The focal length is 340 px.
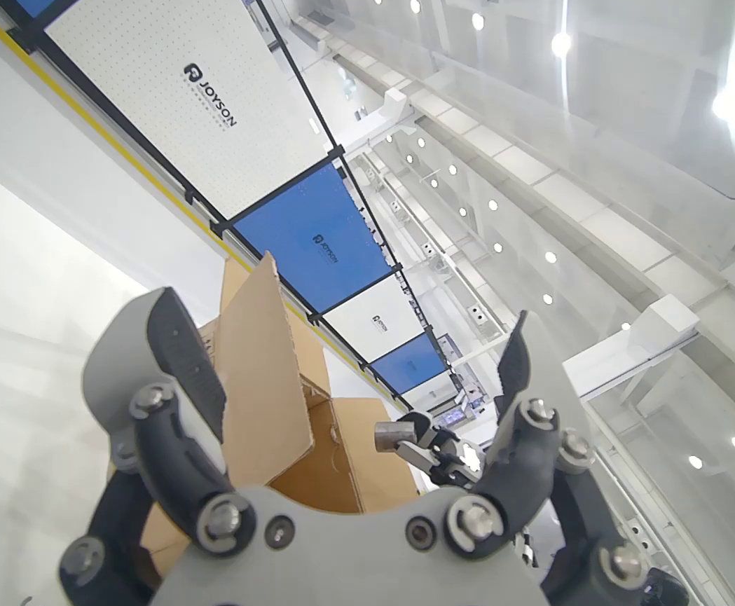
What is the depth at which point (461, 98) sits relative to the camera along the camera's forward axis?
9.546 meters

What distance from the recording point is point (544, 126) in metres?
8.163

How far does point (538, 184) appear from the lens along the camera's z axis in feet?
26.714

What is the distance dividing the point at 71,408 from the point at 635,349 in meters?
8.976

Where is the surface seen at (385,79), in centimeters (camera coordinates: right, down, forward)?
(55.4, -679.3, 992.1)

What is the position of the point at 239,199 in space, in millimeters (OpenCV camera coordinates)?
(-984, -800, 2498)

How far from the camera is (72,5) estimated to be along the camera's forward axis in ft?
4.777

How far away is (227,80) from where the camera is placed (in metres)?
1.928

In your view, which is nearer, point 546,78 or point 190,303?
point 190,303

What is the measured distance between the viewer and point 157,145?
203.9 cm

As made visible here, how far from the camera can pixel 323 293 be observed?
3566mm

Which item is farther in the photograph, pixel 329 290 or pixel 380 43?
pixel 380 43

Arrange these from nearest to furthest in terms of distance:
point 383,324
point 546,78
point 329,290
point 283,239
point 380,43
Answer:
point 283,239 → point 329,290 → point 383,324 → point 546,78 → point 380,43

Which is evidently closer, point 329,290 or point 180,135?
point 180,135

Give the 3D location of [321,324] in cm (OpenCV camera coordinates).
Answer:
(-52.8, 24.6, 391.8)

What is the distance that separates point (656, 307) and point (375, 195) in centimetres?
684.2

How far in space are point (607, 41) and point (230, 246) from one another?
26.472ft

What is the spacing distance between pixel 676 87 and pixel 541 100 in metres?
2.796

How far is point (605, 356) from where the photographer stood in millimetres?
7146

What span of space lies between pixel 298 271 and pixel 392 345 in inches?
79.80

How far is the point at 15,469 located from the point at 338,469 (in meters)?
0.421

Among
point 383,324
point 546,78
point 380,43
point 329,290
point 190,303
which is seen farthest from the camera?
point 380,43

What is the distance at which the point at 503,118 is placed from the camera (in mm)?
8894
